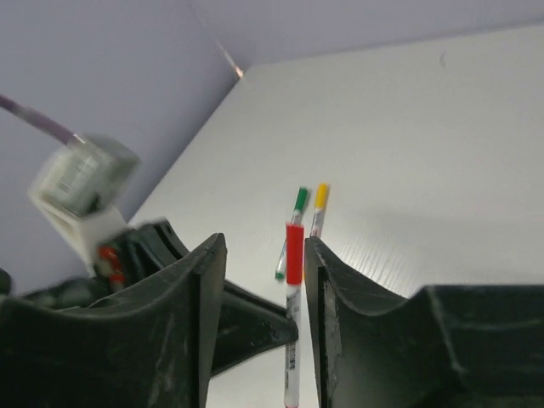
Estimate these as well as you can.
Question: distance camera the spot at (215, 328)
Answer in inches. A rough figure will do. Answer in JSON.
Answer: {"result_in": 5}

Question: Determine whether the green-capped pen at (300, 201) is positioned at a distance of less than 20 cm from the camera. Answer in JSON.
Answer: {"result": false}

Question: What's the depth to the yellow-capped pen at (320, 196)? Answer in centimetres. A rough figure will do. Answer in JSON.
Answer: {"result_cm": 46}

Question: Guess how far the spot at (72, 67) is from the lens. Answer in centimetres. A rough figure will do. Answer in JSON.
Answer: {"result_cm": 61}

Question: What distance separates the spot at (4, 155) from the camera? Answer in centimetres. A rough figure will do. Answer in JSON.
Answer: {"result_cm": 56}

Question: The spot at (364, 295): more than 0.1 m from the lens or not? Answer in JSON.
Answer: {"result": false}

